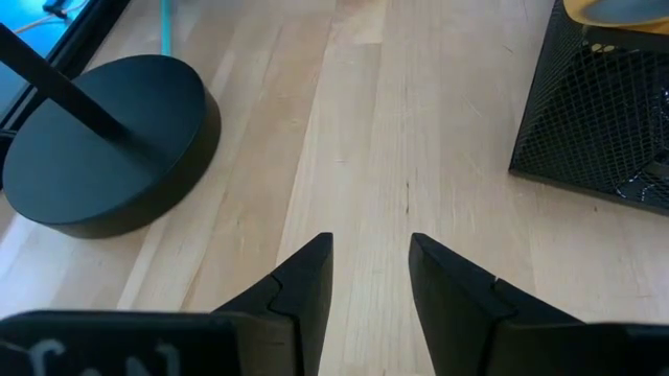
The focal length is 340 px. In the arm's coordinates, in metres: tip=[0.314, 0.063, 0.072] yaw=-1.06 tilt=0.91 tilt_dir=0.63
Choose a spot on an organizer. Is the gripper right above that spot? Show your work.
Organizer: pixel (596, 115)
Going straight down, the gripper lands at: (381, 309)
Gap right in the picture ≈ 0.101 m
Gap up in the picture ≈ 0.064 m
Picture right, in the arm's axes = (cos(yaw), sin(yaw)) = (cos(-1.06), sin(-1.06)) = (0.489, -0.872)
Picture up, in the arm's axes = (-sin(yaw), cos(yaw)) = (0.872, 0.489)
Move = gap right × picture right + gap up × picture up = 0.101 × (0.489, -0.872) + 0.064 × (0.872, 0.489) = (0.105, -0.057) m
Target = tip + move = (0.314, 0.063) + (0.105, -0.057) = (0.419, 0.006) m
Length of the move = √(0.105² + (-0.057)²) = 0.119 m
Lined up (within 0.02 m)? 0.119 ≥ 0.02, so no
